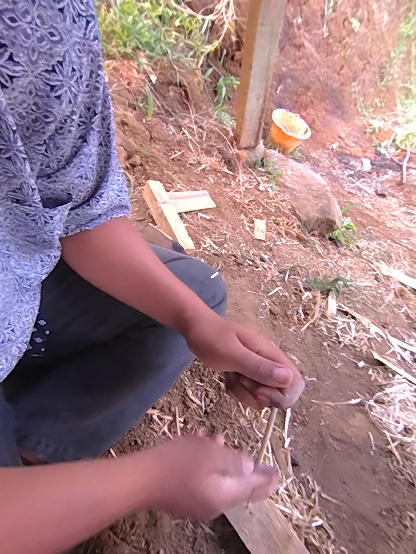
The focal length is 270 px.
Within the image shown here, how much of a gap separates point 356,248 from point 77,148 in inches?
47.16

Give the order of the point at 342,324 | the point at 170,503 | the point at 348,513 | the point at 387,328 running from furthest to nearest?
1. the point at 387,328
2. the point at 342,324
3. the point at 348,513
4. the point at 170,503

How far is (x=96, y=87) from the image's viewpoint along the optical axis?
234 mm

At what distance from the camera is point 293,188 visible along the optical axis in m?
0.987

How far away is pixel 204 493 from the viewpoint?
0.247 metres

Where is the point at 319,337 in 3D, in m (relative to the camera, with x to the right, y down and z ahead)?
(0.274, 0.148, 0.651)

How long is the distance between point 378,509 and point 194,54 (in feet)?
5.483

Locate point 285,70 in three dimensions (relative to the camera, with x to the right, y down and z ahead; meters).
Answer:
(0.627, -1.667, 2.133)

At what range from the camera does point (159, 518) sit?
1.134ft

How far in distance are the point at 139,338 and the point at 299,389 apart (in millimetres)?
215

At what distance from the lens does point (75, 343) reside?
1.165 ft

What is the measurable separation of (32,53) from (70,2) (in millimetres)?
46

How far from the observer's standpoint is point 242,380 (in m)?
0.265

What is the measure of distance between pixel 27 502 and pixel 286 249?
793 millimetres

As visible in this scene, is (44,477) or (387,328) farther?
(387,328)

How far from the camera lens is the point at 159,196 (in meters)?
0.639

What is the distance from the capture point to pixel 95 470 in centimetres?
22.8

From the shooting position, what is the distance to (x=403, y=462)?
0.453 metres

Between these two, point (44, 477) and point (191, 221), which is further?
point (191, 221)

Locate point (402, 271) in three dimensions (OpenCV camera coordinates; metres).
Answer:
(0.876, -0.024, 1.195)

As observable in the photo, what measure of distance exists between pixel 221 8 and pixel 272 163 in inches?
37.40

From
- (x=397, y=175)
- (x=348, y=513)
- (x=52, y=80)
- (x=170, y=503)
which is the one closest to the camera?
(x=52, y=80)

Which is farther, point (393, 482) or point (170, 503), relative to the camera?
point (393, 482)
